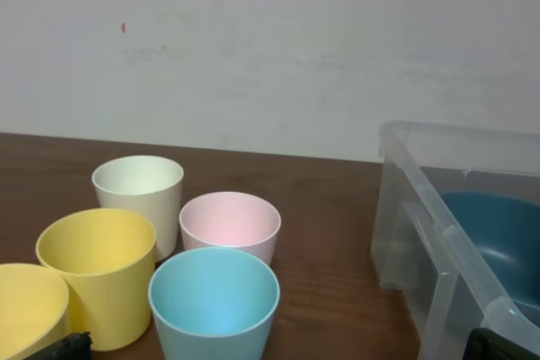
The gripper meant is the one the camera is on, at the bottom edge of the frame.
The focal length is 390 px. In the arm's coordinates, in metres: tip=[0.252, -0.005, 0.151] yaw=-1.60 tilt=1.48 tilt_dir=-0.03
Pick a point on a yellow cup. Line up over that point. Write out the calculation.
Yellow cup: at (94, 244)
Spot straight below the gripper: below the image
Gap right in the image ≈ -0.131 m
Gap up in the image ≈ 0.189 m
Image right, in the arm's axes = (cos(yaw), sin(yaw)) = (cos(-1.60), sin(-1.60)) = (-0.029, -1.000)
Image up, in the arm's axes = (-sin(yaw), cos(yaw)) = (1.000, -0.029)
Move = gap right * image right + gap up * image up = -0.131 * (-0.029, -1.000) + 0.189 * (1.000, -0.029) = (0.193, 0.126) m
Goal = tip + move = (0.252, -0.005) + (0.193, 0.126) = (0.445, 0.121) m
Length of the move = sqrt(0.193^2 + 0.126^2) = 0.230 m
Lined up already (within 0.02 m)? 0.230 >= 0.02, so no
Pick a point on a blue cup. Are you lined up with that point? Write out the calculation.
Blue cup: at (213, 286)
Spot straight below the gripper: below the image
Gap right in the image ≈ -0.028 m
Gap up in the image ≈ 0.147 m
Image right, in the arm's axes = (cos(yaw), sin(yaw)) = (cos(-1.60), sin(-1.60)) = (-0.029, -1.000)
Image up, in the arm's axes = (-sin(yaw), cos(yaw)) = (1.000, -0.029)
Move = gap right * image right + gap up * image up = -0.028 * (-0.029, -1.000) + 0.147 * (1.000, -0.029) = (0.148, 0.024) m
Goal = tip + move = (0.252, -0.005) + (0.148, 0.024) = (0.400, 0.019) m
Length of the move = sqrt(0.148^2 + 0.024^2) = 0.150 m
Lined up (within 0.02 m)? 0.150 >= 0.02, so no
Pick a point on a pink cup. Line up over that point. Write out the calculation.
Pink cup: at (229, 219)
Spot straight below the gripper: below the image
Gap right in the image ≈ -0.027 m
Gap up in the image ≈ 0.248 m
Image right, in the arm's axes = (cos(yaw), sin(yaw)) = (cos(-1.60), sin(-1.60)) = (-0.029, -1.000)
Image up, in the arm's axes = (-sin(yaw), cos(yaw)) = (1.000, -0.029)
Move = gap right * image right + gap up * image up = -0.027 * (-0.029, -1.000) + 0.248 * (1.000, -0.029) = (0.249, 0.020) m
Goal = tip + move = (0.252, -0.005) + (0.249, 0.020) = (0.501, 0.015) m
Length of the move = sqrt(0.249^2 + 0.020^2) = 0.250 m
Lined up already (within 0.02 m)? 0.250 >= 0.02, so no
